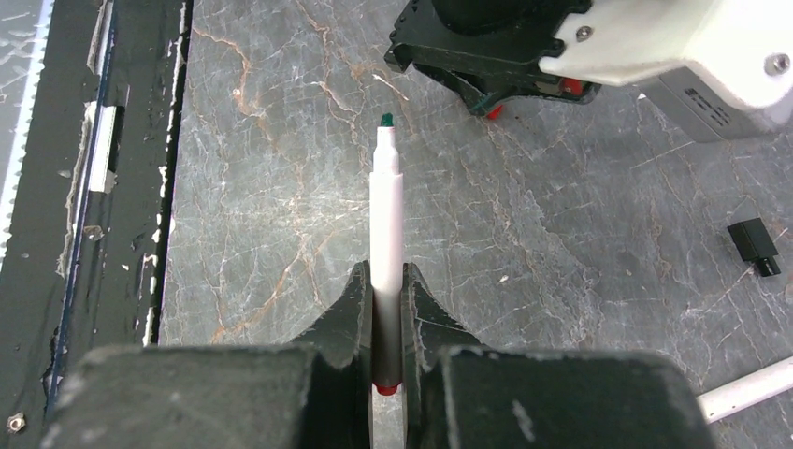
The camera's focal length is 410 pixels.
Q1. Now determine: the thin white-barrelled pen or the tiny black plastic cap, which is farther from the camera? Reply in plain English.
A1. Checking the thin white-barrelled pen against the tiny black plastic cap, the farther from the camera turns out to be the tiny black plastic cap.

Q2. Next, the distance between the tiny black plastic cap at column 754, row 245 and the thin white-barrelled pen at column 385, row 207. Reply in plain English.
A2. As the crow flies, the tiny black plastic cap to the thin white-barrelled pen is 0.244 metres.

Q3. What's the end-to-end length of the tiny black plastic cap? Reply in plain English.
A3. A ruler laid along the tiny black plastic cap would read about 0.034 metres.

